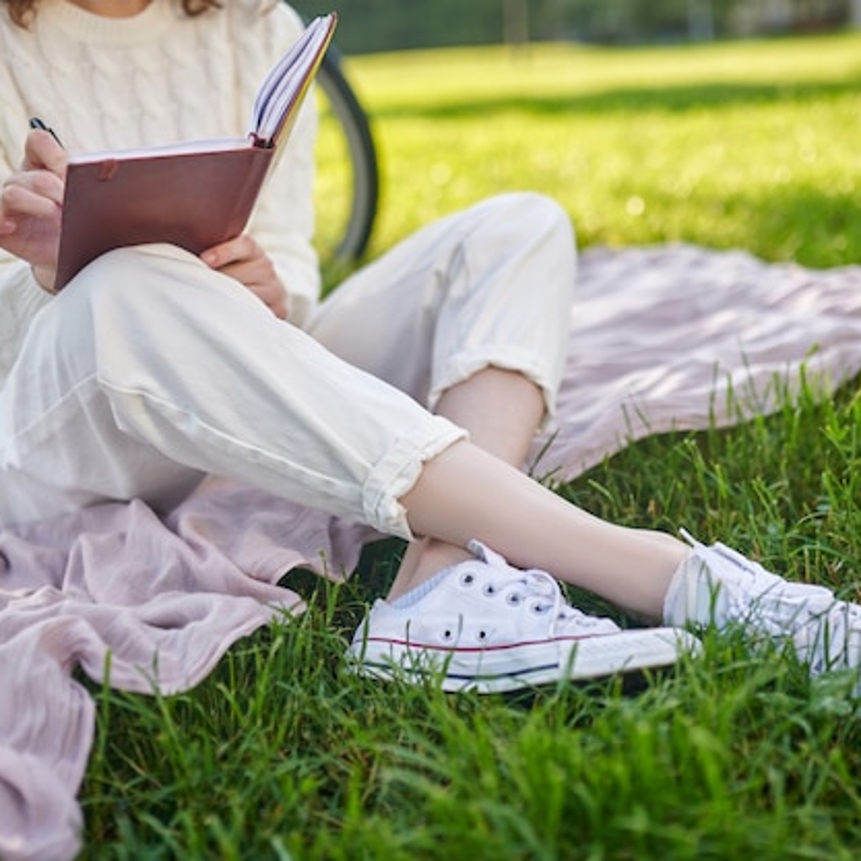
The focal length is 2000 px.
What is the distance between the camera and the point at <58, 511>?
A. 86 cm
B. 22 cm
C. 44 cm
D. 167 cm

D

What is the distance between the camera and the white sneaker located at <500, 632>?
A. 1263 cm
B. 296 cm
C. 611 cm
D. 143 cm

D

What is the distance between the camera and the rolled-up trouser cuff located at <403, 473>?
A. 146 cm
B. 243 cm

A

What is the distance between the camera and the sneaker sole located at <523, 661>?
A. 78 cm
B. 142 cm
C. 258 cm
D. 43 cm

B

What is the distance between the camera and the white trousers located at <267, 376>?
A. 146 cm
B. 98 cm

A

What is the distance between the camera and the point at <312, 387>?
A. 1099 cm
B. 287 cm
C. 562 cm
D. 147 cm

D

